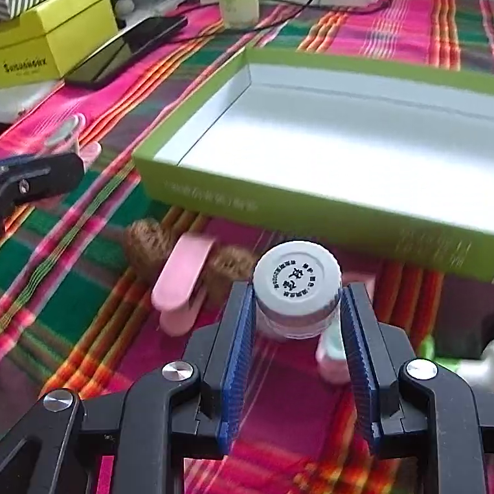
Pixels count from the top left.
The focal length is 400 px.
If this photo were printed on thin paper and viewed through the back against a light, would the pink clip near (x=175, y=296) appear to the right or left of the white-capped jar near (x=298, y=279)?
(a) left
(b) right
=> b
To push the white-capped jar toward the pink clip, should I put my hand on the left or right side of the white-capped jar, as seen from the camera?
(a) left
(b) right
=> b
